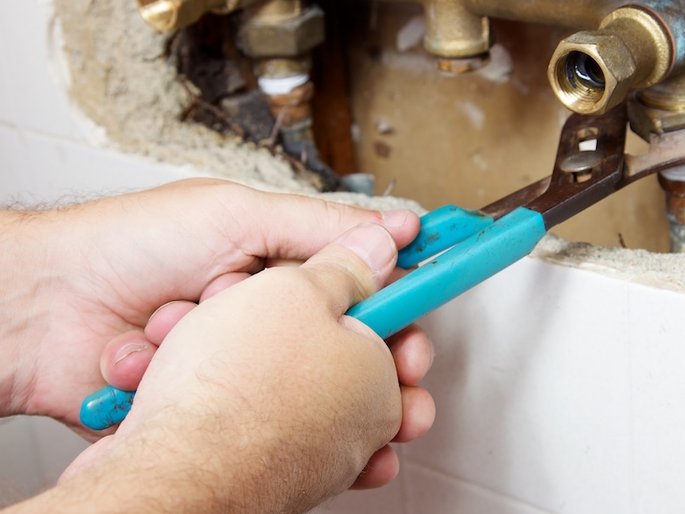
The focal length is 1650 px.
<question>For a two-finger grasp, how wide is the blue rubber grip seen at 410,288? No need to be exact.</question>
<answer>2 cm</answer>
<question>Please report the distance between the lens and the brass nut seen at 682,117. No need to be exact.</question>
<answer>54 cm</answer>
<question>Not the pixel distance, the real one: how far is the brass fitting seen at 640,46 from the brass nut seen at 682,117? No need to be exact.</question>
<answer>5 cm</answer>
